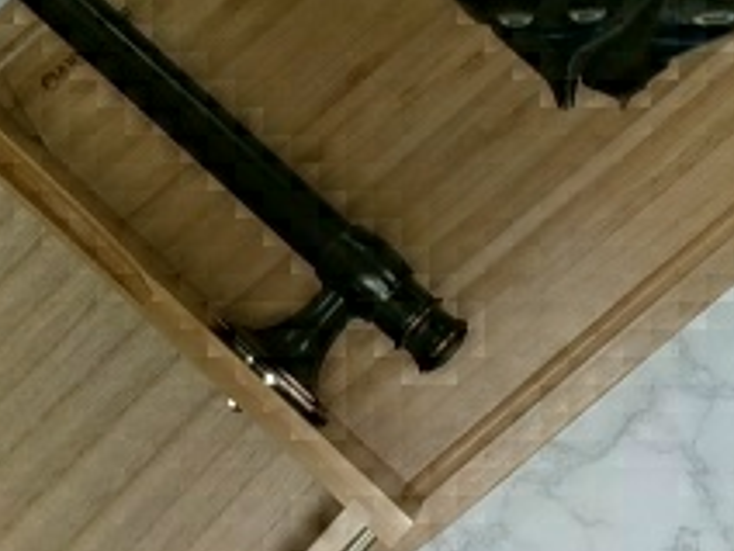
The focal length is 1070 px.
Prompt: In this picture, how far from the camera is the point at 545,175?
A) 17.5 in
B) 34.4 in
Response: A)

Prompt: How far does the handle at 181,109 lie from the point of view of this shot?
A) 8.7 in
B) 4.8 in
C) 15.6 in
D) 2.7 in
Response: C)

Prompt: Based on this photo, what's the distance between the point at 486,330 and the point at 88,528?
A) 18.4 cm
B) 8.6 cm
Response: A)

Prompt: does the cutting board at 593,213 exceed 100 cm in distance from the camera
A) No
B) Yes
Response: A)

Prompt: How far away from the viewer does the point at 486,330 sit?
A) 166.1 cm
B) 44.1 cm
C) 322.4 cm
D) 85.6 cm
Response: B)

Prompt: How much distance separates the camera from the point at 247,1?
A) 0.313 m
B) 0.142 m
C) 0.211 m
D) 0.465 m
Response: D)

